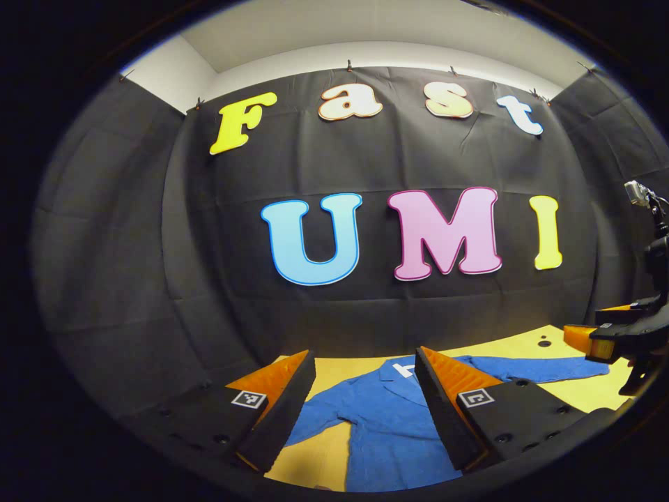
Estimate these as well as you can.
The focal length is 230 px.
**Question:** the point at [303, 293] further than 0.48 metres from cam
Yes or no?
**Answer:** yes

**Question:** From where this photo was taken, how far away is the point at [311, 268]?
**Answer:** approx. 0.711 metres

**Question:** Work out how far the point at [303, 293] is from the point at [543, 170].
**Answer:** approx. 1.069 metres

**Question:** What is the depth value of the point at [539, 281]?
**Answer:** approx. 0.547 metres

**Question:** What distance separates the point at [493, 130] from the camera?
**Answer:** approx. 0.561 metres

**Question:** Quick check: how far is the point at [539, 281] from the point at [277, 163]?
**Answer:** approx. 1.070 metres

**Question:** Using depth, how far is the point at [493, 130] from the point at [311, 268]?
**Answer:** approx. 0.890 metres

**Question:** I'd like the distance from the camera to the point at [543, 170].
**Answer:** approx. 0.525 metres

